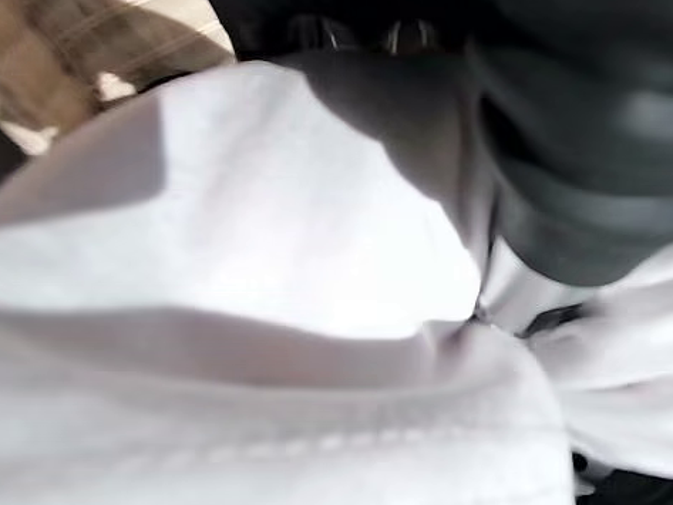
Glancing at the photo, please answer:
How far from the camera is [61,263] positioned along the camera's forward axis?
0.244ft

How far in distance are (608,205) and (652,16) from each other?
2.9cm

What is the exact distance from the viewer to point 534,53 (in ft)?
0.19

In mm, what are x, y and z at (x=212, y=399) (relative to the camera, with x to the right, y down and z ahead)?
(-20, 24, 72)

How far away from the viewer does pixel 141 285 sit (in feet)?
0.25

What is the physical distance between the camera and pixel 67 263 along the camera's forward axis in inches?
2.95

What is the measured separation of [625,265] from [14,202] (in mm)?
108

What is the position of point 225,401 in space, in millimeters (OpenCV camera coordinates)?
(-18, 25, 73)

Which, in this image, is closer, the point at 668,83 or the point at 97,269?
the point at 668,83

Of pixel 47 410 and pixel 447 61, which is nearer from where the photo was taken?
pixel 47 410

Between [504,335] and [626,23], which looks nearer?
[626,23]

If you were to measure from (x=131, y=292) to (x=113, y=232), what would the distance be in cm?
1.2

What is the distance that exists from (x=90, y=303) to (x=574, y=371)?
92mm

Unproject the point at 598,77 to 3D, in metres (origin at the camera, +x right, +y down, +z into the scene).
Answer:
(0.046, -0.031, 0.069)

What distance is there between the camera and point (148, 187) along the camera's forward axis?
0.299 feet

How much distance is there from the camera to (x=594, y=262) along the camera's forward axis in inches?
2.90

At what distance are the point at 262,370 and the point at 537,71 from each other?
0.07 metres

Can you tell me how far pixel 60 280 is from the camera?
73mm

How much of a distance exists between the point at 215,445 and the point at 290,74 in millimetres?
69

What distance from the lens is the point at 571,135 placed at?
62 mm

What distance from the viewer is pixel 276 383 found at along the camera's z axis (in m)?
0.08
